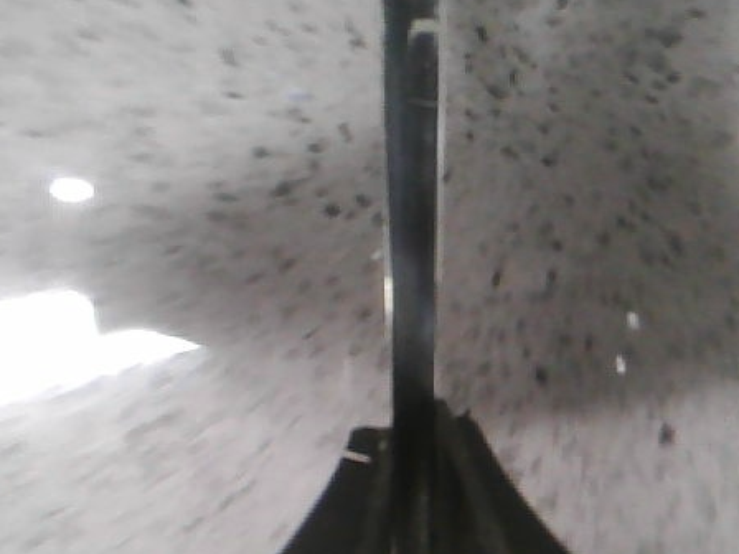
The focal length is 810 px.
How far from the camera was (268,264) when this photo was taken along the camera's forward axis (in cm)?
13.9

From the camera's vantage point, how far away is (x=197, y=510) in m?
0.152

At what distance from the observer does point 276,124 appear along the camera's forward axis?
0.132 metres

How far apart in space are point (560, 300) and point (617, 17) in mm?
48

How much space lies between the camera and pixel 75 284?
0.456 ft

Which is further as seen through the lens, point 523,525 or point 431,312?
point 431,312

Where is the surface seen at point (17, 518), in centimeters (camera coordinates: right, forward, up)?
(-6.3, 15.1, -4.3)

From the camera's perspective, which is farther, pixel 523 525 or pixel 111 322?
pixel 111 322

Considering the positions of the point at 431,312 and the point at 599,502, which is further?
the point at 599,502

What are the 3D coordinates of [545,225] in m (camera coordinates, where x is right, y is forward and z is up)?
(0.030, 0.138, 0.009)

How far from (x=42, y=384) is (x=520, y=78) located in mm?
96

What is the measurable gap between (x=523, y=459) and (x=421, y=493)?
0.205 feet

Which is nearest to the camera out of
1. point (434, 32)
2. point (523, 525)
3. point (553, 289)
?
point (523, 525)

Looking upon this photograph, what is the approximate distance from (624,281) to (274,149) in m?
0.065

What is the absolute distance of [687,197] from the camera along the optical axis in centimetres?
13.8

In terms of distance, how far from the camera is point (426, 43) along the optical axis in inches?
4.65

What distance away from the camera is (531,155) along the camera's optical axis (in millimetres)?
135

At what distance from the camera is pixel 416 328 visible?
0.411 ft

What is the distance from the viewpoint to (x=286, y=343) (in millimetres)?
143

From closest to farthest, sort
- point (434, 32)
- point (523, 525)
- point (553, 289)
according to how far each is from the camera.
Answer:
point (523, 525) → point (434, 32) → point (553, 289)

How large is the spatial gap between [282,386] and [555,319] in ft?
0.164

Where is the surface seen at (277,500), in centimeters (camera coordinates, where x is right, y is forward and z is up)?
(-1.7, 15.2, -4.1)

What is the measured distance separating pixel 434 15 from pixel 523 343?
5.9cm
